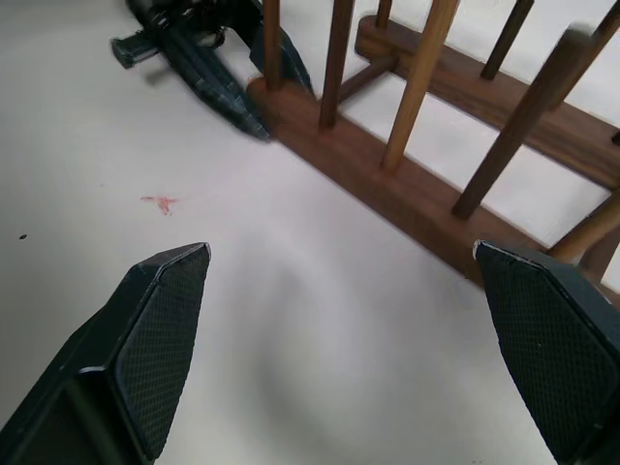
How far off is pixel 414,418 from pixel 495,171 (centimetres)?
Close to 9.0cm.

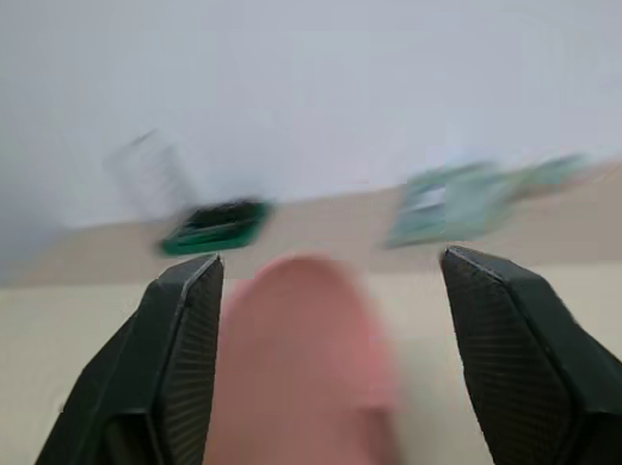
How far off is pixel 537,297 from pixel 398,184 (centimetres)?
Close to 58.0cm.

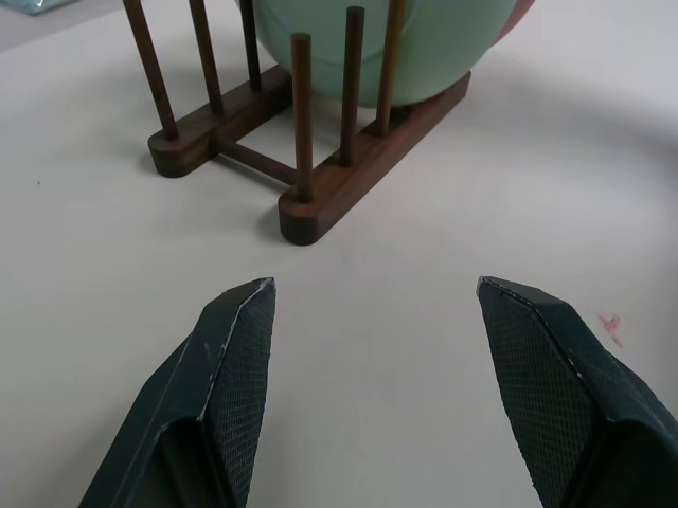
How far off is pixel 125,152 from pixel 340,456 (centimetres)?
Close to 22.7cm.

